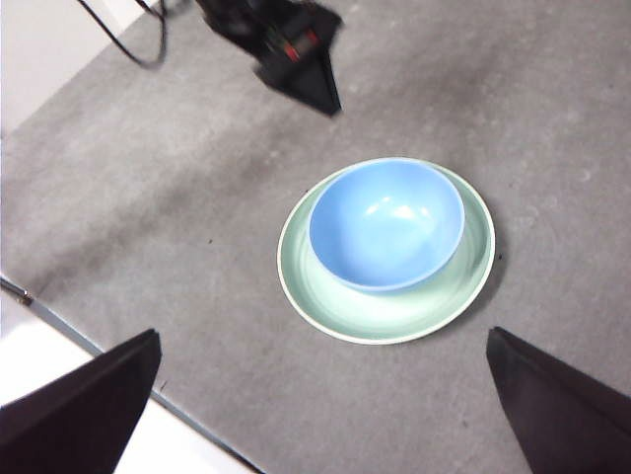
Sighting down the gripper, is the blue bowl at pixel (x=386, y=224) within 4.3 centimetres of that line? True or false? False
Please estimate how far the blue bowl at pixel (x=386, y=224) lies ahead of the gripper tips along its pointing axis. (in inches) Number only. 12.4
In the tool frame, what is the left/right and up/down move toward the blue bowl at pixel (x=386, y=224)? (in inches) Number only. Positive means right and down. (2.5, 3.1)
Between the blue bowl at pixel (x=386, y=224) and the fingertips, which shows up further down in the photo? The fingertips
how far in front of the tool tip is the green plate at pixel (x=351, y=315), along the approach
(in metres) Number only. 0.242
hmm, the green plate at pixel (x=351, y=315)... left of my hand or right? right
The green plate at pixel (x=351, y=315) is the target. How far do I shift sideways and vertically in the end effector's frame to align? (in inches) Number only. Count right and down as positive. (1.0, 5.5)
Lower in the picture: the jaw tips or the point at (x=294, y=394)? The point at (x=294, y=394)
